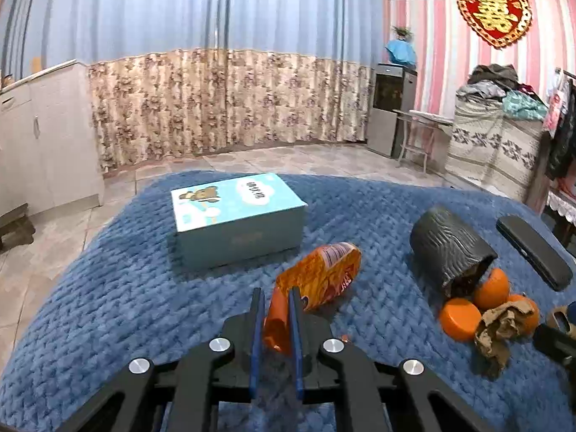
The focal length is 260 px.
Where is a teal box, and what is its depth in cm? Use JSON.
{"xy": [234, 217], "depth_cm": 20.3}
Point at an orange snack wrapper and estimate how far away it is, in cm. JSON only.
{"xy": [318, 278], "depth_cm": 14.4}
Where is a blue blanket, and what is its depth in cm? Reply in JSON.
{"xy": [107, 301], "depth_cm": 17.1}
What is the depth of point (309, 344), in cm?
7.8
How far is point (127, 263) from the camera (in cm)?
21.2
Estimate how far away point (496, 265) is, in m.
0.22
